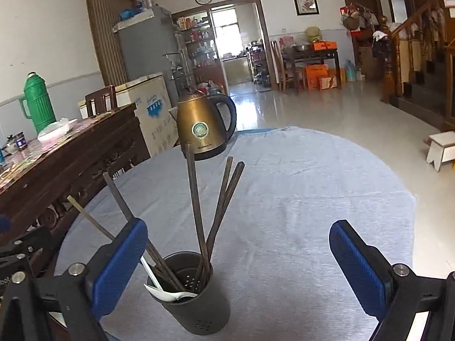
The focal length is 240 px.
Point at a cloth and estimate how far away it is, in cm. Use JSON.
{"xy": [299, 322], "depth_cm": 23.7}
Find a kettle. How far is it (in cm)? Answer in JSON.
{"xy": [201, 127], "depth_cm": 72.5}
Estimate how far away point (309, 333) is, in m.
0.217
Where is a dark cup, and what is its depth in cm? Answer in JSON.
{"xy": [205, 313], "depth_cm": 22.0}
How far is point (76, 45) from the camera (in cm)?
180.2
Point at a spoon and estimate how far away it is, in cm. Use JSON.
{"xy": [165, 296], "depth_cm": 20.6}
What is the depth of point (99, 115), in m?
0.960
